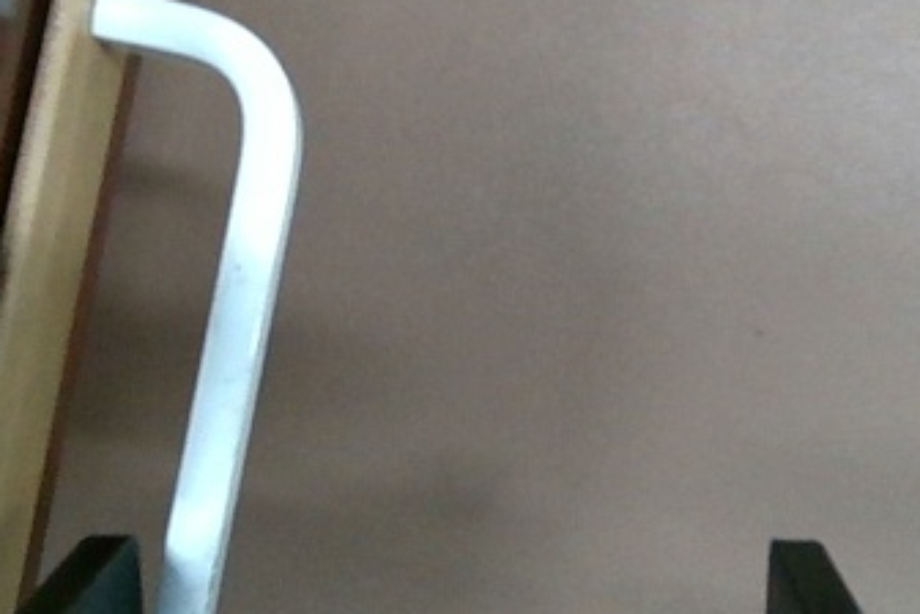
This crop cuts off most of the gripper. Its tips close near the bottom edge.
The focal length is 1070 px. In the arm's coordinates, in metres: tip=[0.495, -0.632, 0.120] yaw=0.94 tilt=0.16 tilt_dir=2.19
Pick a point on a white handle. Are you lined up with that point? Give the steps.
White handle: pixel (228, 349)
Spot straight below the gripper: (465, 449)
Offset right in the picture ~ -0.029 m
Offset up in the picture ~ 0.040 m
Picture right, in the arm's axes = (cos(yaw), sin(yaw)) = (cos(0.94), sin(0.94)) = (0.590, 0.808)
Picture up, in the arm's axes = (-sin(yaw), cos(yaw)) = (-0.808, 0.590)
Move = offset right * picture right + offset up * picture up = -0.029 * (0.590, 0.808) + 0.040 * (-0.808, 0.590) = (-0.049, 0.000) m
Target = tip + move = (0.495, -0.632) + (-0.049, 0.000) = (0.446, -0.632) m
Distance to move = sqrt((-0.049)**2 + 0.000**2) = 0.049 m
Lined up (within 0.02 m)? 0.049 >= 0.02, so no
